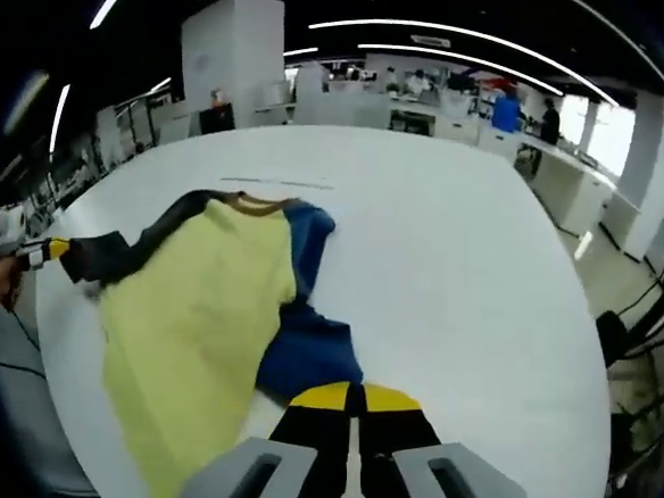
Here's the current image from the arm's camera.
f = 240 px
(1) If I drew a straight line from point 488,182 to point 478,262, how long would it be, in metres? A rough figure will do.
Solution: 0.31
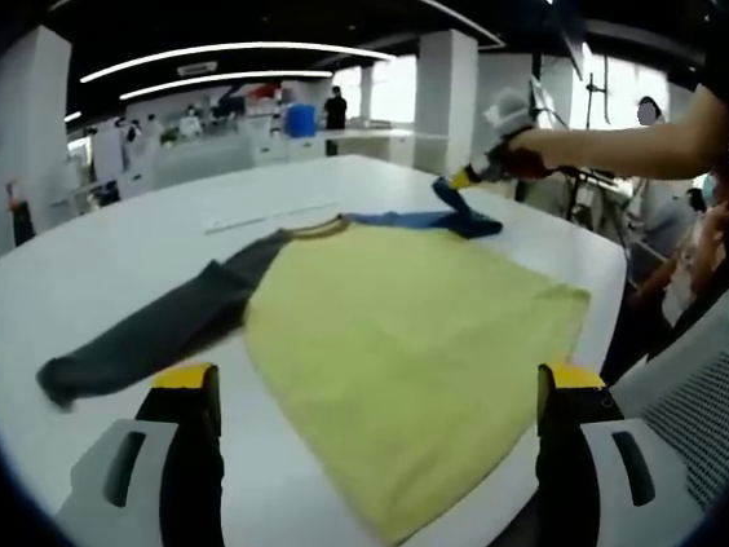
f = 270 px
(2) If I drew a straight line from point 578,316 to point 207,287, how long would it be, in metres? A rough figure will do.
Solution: 0.47
